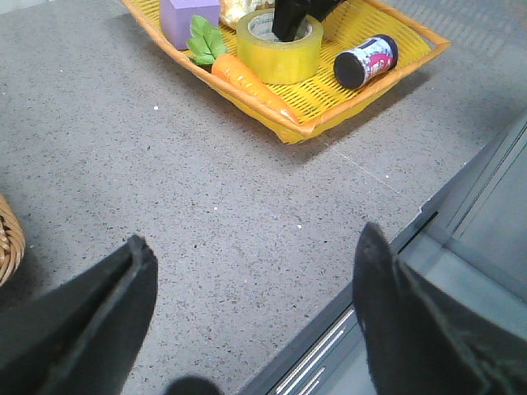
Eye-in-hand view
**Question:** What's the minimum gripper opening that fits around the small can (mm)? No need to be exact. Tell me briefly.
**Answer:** 41 mm

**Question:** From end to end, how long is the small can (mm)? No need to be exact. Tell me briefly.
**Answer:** About 85 mm.

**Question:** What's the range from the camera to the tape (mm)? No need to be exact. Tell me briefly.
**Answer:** 491 mm from the camera.

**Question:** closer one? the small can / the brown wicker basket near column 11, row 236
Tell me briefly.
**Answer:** I'd say the brown wicker basket.

